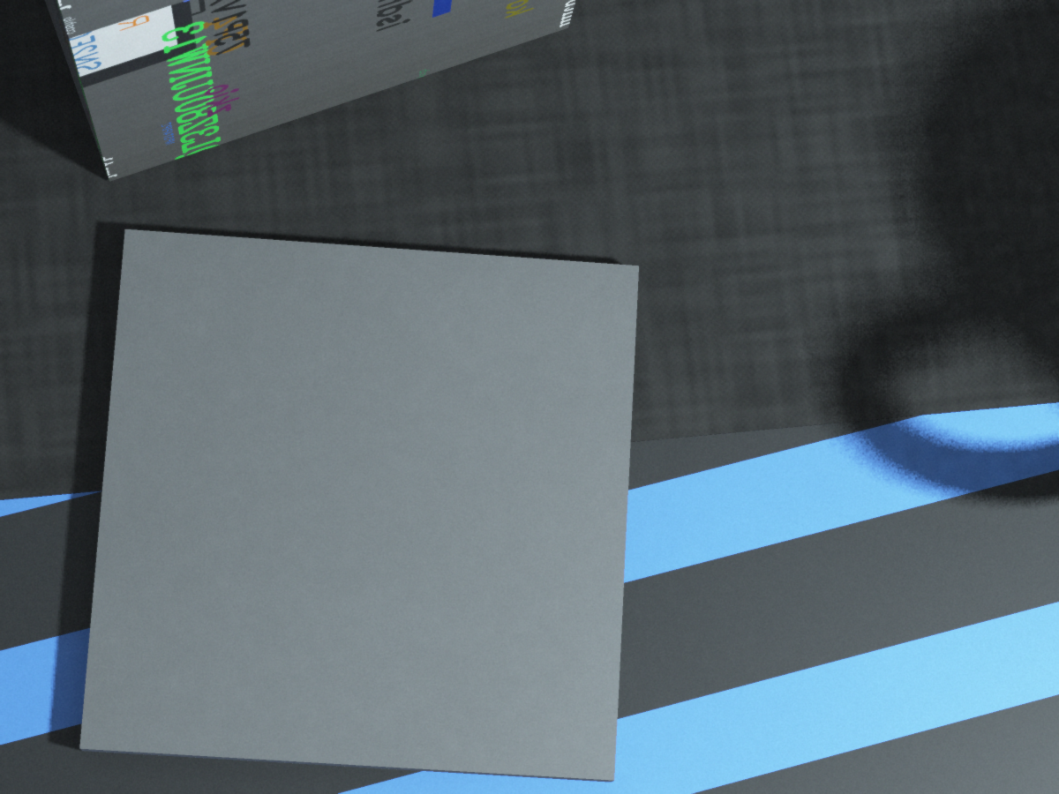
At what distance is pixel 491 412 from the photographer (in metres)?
0.508

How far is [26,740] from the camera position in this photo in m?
0.495

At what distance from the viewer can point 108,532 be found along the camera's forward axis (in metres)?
0.498

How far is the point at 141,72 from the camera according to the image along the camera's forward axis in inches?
18.21

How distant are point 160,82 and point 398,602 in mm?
106

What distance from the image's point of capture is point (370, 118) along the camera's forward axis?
0.523 m

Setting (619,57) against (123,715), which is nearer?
(123,715)

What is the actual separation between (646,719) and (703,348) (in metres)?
0.072

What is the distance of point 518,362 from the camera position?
20.07 inches

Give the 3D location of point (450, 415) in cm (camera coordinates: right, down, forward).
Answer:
(-1.5, 0.3, 50.7)

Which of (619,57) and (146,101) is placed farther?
(619,57)

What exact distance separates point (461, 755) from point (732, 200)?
12.1cm

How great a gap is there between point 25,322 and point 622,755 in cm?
14.0

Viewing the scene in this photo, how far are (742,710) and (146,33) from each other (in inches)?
6.67

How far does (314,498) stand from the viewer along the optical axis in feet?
1.646

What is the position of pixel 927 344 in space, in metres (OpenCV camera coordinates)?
(0.077, -0.010, 0.523)

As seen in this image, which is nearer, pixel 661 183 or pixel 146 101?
pixel 146 101

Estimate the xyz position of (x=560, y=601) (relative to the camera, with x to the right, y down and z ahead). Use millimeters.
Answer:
(6, 38, 502)

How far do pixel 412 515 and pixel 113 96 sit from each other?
0.096 meters

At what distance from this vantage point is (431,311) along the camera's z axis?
51.1 cm

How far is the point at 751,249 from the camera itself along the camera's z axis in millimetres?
524
